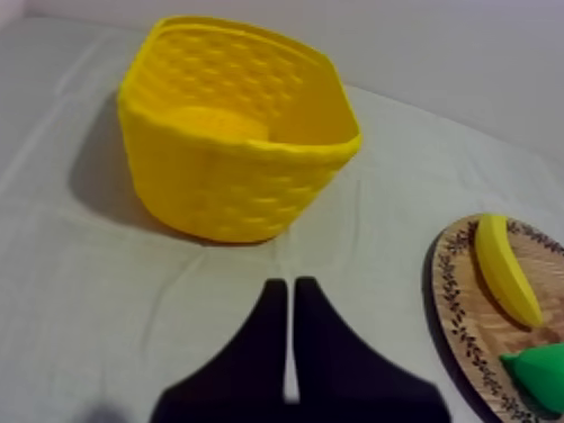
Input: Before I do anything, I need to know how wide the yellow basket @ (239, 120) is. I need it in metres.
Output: My estimate is 0.174 m.
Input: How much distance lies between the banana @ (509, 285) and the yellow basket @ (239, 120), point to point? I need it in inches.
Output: The distance is about 13.9 in.
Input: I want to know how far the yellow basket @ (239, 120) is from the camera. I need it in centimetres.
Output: The depth is 50.4 cm.
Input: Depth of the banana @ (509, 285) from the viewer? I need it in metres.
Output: The depth is 0.398 m.
